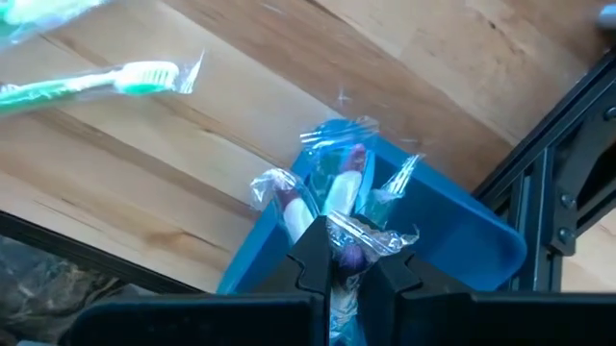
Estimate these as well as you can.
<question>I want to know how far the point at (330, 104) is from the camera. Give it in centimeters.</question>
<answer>The depth is 18.8 centimeters.</answer>
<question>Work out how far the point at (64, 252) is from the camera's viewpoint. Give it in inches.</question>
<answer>Looks like 9.2 inches.</answer>
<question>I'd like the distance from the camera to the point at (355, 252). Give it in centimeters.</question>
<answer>Its depth is about 8.6 centimeters.</answer>
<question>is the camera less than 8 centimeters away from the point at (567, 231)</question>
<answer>No.</answer>
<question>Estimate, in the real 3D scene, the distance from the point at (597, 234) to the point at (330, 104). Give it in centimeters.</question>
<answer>Around 23.0 centimeters, point to point.</answer>
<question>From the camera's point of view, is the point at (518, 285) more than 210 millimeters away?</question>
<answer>No.</answer>
